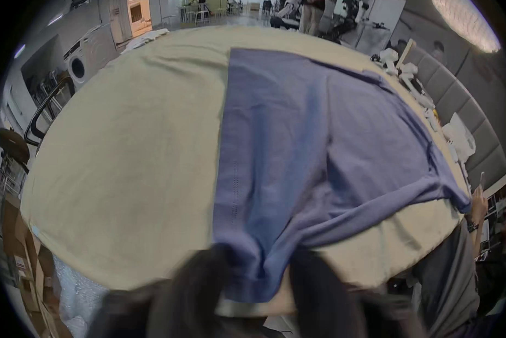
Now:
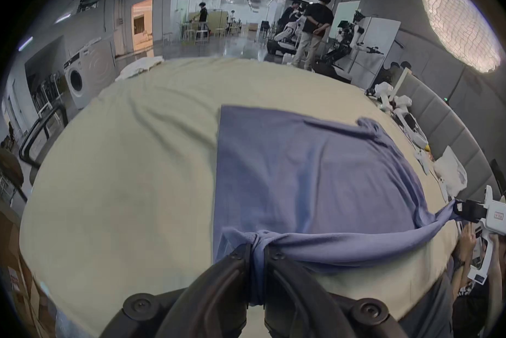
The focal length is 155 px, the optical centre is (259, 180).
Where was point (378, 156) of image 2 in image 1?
[385, 97]
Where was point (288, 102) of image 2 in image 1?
[293, 49]
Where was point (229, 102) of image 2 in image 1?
[237, 46]
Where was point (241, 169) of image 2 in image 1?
[252, 80]
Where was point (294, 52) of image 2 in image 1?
[298, 27]
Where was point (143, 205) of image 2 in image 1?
[154, 110]
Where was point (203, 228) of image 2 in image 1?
[214, 116]
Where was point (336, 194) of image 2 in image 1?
[347, 108]
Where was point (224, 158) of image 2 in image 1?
[235, 75]
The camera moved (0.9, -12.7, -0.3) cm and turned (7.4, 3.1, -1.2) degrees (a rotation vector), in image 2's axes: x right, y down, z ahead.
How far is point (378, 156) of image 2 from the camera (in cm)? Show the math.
Same point in image 1: (385, 97)
Lens distortion: too large to triangulate
Depth by eye ≈ 37.8 cm
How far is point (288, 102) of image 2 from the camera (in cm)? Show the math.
Same point in image 1: (293, 49)
Lens distortion: too large to triangulate
Depth by eye ≈ 43.7 cm
